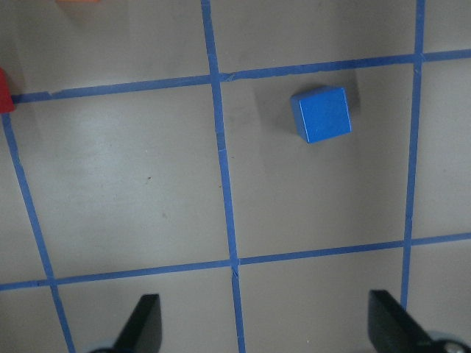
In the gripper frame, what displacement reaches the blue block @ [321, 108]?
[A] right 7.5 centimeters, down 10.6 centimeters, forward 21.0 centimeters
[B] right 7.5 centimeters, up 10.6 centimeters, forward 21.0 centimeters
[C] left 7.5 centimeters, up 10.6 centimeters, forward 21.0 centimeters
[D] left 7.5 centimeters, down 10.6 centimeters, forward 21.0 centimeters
B
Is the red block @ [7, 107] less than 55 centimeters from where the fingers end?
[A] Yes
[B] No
A
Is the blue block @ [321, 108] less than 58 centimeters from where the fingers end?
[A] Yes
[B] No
A
